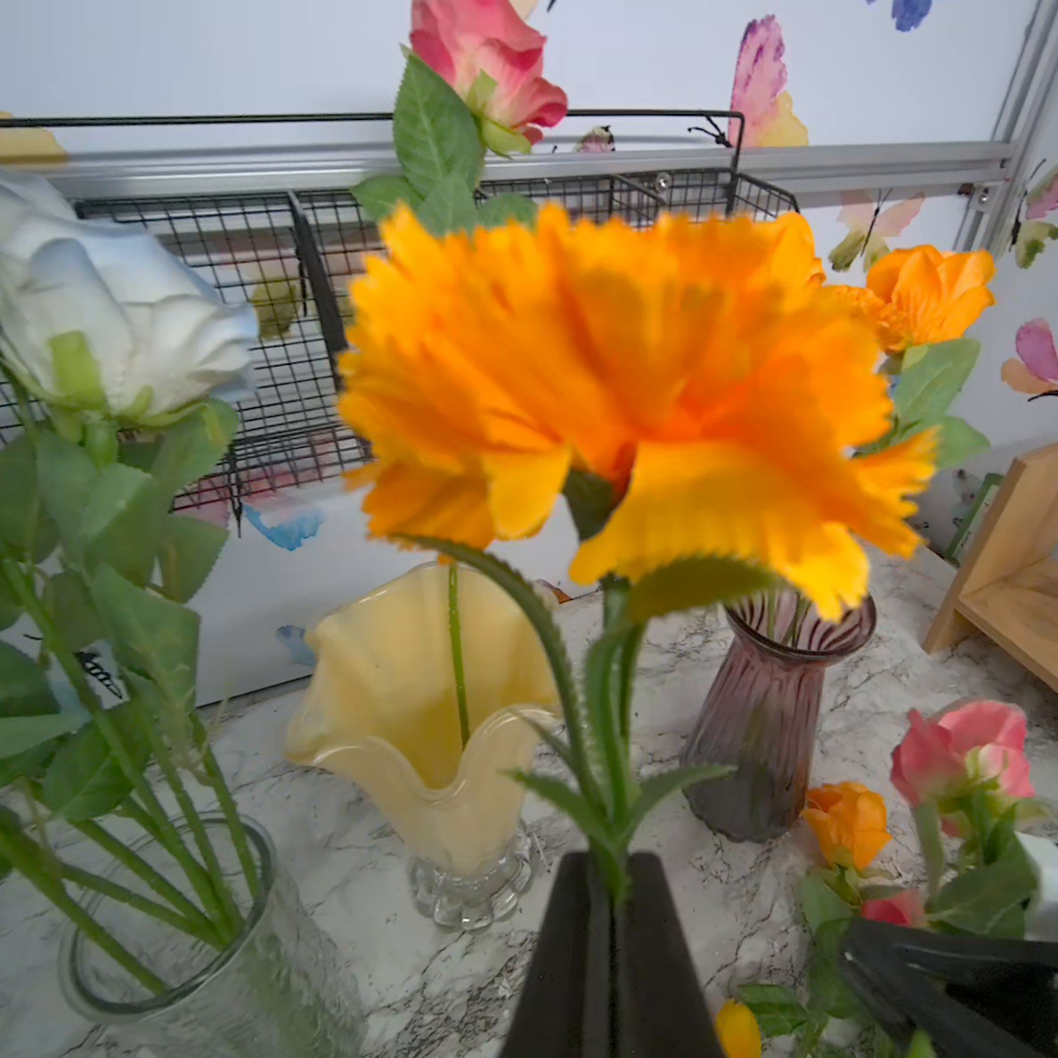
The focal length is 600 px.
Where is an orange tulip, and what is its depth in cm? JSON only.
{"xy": [847, 811], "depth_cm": 44.2}
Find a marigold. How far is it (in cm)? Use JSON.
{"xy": [657, 359], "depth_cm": 6.6}
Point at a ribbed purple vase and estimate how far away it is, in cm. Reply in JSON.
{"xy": [758, 715], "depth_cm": 40.4}
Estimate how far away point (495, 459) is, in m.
0.066
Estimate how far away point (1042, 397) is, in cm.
70.1
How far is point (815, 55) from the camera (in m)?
0.505
